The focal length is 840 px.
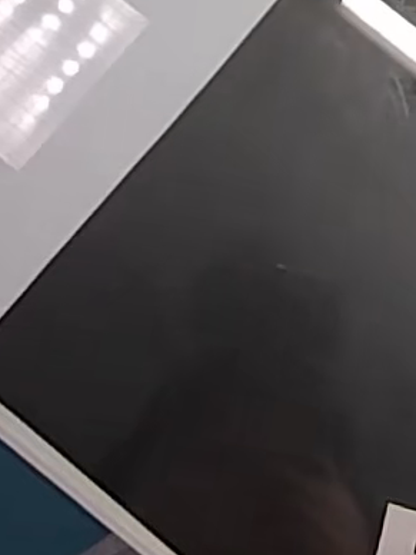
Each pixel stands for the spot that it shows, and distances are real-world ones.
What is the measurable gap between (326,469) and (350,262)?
5.23 inches

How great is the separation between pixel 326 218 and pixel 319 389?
0.368 ft

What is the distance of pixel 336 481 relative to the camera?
556mm

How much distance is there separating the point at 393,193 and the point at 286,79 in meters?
0.10

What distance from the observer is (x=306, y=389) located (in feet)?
1.84

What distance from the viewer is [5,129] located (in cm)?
262.4

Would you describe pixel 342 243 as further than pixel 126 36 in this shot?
No

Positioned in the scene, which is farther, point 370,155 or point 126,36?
point 126,36

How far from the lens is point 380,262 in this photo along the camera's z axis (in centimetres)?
55.4

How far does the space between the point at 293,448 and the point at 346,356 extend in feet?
0.22

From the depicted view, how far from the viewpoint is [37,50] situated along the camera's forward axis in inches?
103.19

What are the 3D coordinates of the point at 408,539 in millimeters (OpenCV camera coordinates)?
(59, 76, 255)

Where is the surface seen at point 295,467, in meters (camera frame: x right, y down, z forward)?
(0.057, 0.120, 0.558)

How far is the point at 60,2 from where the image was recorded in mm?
2540

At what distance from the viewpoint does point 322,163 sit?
54.8 centimetres

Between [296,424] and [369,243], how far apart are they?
0.13m

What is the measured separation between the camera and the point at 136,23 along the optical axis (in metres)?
2.59

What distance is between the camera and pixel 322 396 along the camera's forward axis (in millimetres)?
562

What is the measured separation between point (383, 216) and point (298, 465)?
16.9 centimetres

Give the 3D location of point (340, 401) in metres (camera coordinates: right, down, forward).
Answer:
(0.087, 0.080, 0.560)

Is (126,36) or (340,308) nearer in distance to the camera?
(340,308)
